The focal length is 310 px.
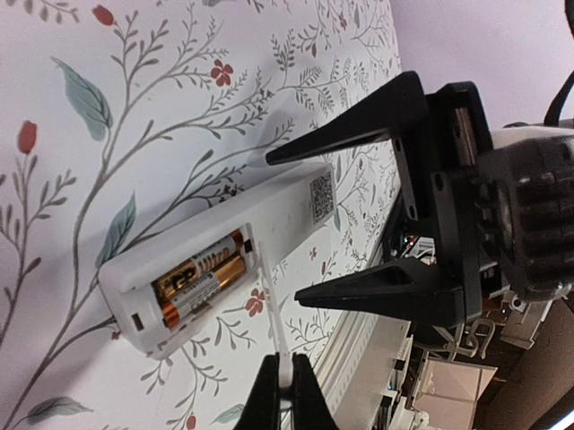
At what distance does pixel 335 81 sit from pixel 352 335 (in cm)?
26.9

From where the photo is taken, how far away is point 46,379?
2.75 inches

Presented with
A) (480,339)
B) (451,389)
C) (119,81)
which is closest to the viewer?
(119,81)

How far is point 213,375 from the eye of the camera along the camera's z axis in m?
0.141

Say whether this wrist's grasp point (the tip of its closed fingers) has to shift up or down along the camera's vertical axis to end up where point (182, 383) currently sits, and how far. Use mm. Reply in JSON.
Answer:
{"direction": "down", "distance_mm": 29}

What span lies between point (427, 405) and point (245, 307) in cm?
345.2

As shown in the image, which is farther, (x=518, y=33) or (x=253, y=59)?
(x=518, y=33)

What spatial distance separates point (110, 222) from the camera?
0.307ft

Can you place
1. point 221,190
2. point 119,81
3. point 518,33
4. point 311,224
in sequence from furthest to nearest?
1. point 518,33
2. point 311,224
3. point 221,190
4. point 119,81

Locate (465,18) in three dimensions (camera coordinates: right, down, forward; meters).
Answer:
(0.322, -0.342, 0.405)

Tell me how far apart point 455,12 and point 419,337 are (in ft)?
5.930

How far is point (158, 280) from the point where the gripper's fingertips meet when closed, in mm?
51

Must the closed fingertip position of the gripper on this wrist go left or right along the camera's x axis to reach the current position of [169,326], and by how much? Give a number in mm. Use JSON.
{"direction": "left", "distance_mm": 40}

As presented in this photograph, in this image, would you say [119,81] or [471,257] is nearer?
[119,81]

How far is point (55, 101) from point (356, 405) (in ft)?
1.655

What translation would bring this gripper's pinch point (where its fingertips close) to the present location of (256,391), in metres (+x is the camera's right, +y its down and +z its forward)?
(-0.007, -0.006, -0.023)

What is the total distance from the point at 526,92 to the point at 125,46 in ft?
2.070

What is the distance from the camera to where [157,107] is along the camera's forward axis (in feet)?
0.344

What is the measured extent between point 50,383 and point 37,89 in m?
0.095

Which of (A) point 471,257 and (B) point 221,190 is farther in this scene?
(B) point 221,190

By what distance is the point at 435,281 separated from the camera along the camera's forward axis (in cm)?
12.9

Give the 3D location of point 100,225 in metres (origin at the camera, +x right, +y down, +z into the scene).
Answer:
(-0.062, 0.005, 0.090)

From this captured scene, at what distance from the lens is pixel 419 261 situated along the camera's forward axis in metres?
0.159

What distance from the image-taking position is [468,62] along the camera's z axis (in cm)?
45.0

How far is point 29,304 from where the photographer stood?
0.223 ft

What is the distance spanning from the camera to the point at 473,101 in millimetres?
111

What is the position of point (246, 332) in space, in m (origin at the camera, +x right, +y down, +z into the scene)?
(-0.021, 0.069, 0.162)
